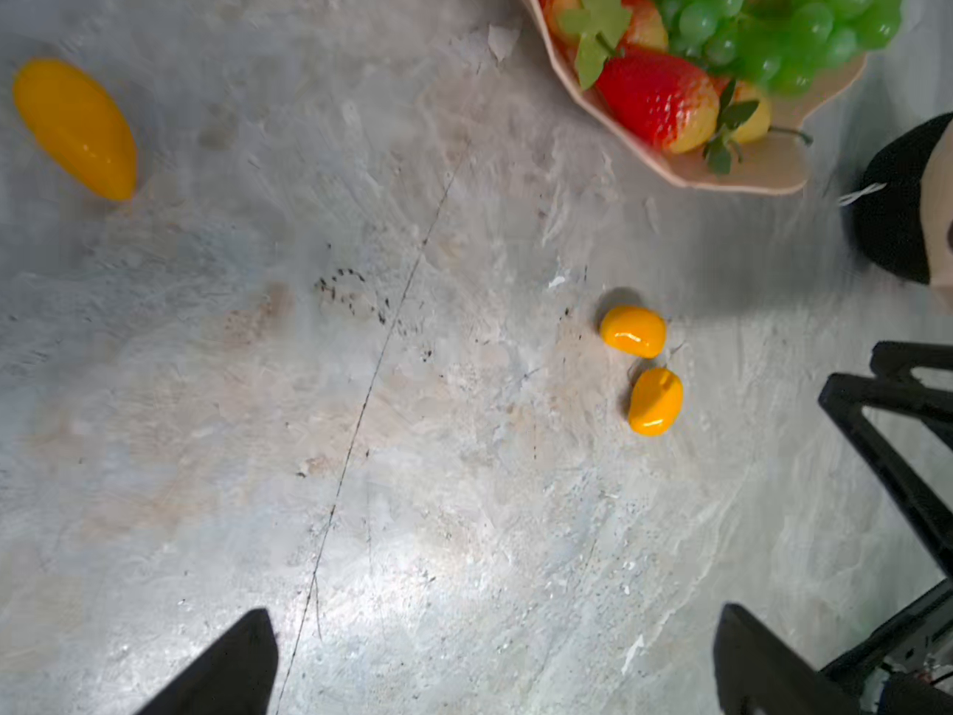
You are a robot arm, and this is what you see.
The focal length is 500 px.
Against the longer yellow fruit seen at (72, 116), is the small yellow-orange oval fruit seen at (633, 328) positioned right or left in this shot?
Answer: right
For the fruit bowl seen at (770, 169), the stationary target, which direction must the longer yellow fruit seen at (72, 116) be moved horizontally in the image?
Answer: right
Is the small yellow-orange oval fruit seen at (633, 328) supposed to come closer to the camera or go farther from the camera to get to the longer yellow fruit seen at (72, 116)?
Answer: closer
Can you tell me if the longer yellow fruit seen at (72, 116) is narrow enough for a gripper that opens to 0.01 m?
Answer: no
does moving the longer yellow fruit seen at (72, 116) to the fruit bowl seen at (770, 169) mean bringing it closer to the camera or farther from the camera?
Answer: farther
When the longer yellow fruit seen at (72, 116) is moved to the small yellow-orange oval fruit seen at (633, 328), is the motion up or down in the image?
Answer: down
